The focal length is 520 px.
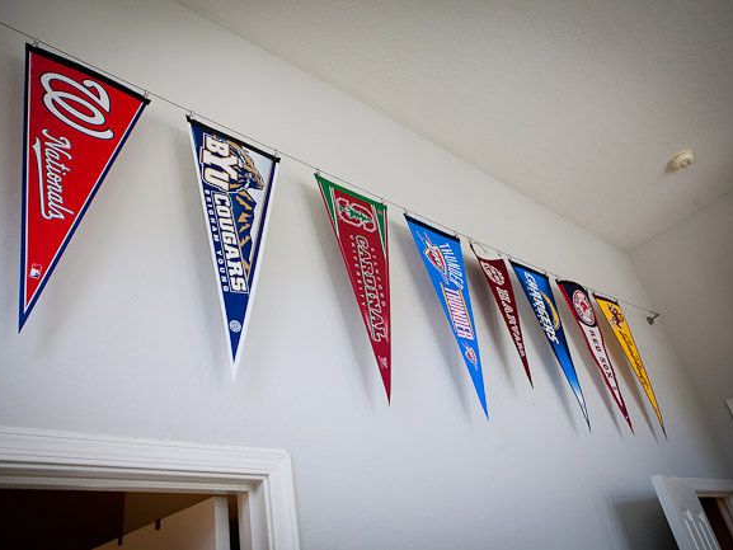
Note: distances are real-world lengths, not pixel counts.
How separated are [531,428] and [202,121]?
1871 mm

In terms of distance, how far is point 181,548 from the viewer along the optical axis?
5.26 ft

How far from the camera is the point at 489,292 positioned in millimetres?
2741

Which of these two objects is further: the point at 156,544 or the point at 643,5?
the point at 643,5

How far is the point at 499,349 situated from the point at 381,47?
1.61 meters

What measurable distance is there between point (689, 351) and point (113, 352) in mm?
4027

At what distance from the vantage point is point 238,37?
2.46 meters

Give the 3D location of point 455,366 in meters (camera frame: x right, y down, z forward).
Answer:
(0.37, 0.38, 2.20)

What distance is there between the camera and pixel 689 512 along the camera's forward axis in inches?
94.0

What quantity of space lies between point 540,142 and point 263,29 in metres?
1.82

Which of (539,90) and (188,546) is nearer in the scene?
(188,546)

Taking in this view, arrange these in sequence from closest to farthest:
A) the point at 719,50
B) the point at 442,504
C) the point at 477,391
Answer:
the point at 442,504, the point at 477,391, the point at 719,50

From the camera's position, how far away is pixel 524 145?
10.8 feet

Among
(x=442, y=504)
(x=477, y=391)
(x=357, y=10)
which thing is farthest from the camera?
(x=357, y=10)

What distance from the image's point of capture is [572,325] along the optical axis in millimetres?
3217

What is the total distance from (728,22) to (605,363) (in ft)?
6.25

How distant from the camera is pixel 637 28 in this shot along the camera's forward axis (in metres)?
2.73

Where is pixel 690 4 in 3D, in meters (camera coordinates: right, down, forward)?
(1.63, -1.36, 2.66)

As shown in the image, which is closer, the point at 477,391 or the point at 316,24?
the point at 477,391

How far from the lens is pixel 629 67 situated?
115 inches

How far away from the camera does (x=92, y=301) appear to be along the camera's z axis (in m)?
1.36

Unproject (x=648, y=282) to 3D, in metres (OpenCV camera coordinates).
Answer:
(2.30, 0.06, 4.31)

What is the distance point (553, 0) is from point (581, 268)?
183cm
